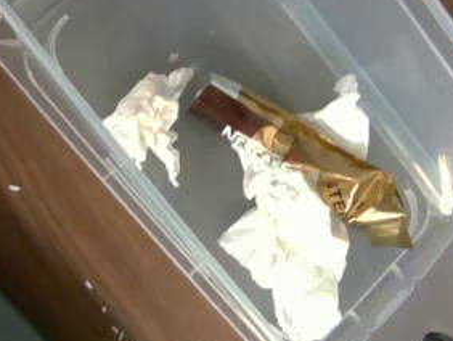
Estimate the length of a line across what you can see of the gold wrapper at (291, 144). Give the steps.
Real span: about 15.6 cm
Edge pixels: (210, 85), (407, 229)
Span in the image = sqrt((407 - 210)^2 + (229 - 85)^2) = 244 px
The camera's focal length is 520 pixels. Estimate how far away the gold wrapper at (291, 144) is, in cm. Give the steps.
Depth = focal length * real span / span in the image = 520 * 15.6 / 244 = 33.2 cm
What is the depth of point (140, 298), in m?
0.345
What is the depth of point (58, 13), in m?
0.338
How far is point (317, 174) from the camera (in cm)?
33.0
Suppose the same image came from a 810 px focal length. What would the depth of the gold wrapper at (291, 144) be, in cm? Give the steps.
Depth = focal length * real span / span in the image = 810 * 15.6 / 244 = 51.8 cm
